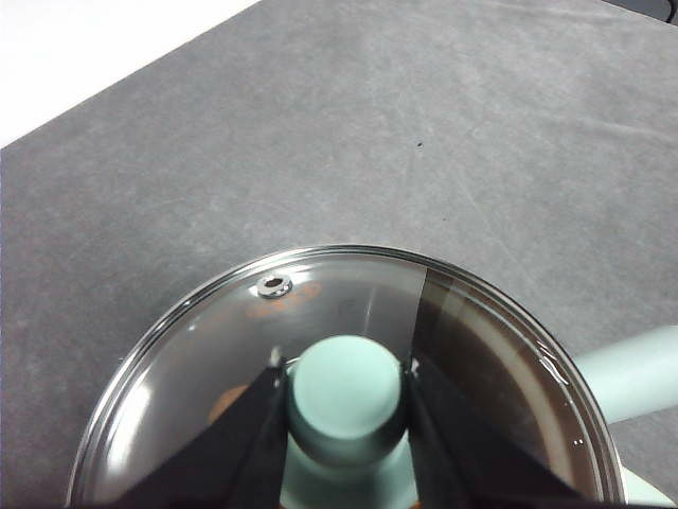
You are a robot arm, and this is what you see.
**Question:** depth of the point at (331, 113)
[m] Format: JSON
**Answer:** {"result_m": 0.460}

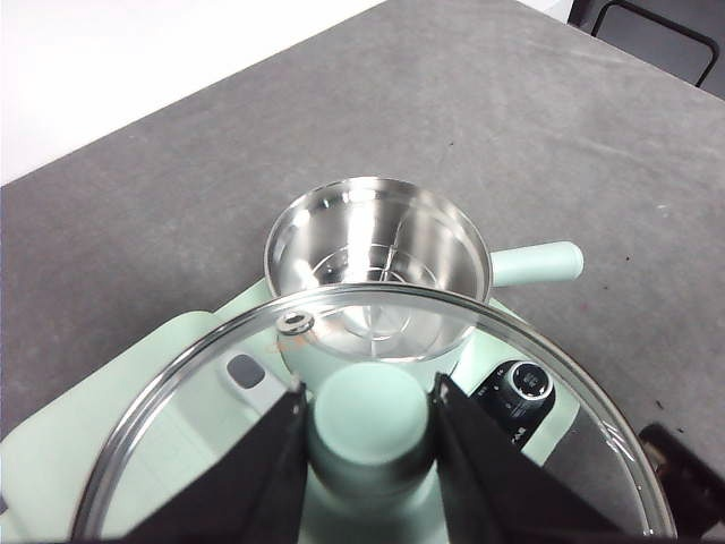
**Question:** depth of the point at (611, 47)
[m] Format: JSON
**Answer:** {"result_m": 0.792}

